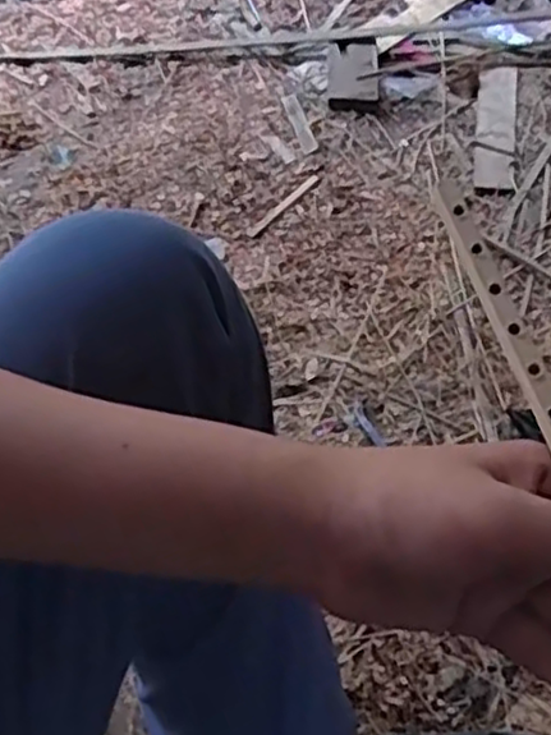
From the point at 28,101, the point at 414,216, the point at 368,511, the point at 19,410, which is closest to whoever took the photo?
the point at 368,511

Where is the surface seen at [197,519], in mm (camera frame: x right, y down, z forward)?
(-28, 56, 311)

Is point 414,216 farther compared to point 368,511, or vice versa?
point 414,216

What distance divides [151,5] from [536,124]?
0.585 metres

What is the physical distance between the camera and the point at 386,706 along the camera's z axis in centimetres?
73.0

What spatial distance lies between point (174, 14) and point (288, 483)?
1.098 m

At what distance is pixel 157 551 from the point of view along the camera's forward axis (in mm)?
327

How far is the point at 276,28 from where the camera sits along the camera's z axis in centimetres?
123.5

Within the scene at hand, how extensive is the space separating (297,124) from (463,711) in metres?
0.743

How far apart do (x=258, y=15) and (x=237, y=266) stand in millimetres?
479

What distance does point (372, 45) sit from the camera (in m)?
1.165

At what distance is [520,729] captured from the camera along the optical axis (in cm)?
71.3

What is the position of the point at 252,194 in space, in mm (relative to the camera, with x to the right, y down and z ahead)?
(-26, -211, 1046)

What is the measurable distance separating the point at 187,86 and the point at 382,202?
0.335 m

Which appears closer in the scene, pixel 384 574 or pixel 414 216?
pixel 384 574

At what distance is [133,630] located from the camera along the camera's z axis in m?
0.498

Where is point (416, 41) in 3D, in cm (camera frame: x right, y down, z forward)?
(20.0, -45.9, 118.8)

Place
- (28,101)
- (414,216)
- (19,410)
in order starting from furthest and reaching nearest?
(28,101) > (414,216) > (19,410)

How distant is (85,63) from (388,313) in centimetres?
59.0

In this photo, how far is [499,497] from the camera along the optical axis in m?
0.274

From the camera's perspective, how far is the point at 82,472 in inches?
12.34

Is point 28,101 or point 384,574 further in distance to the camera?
point 28,101

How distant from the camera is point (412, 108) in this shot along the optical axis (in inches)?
44.67
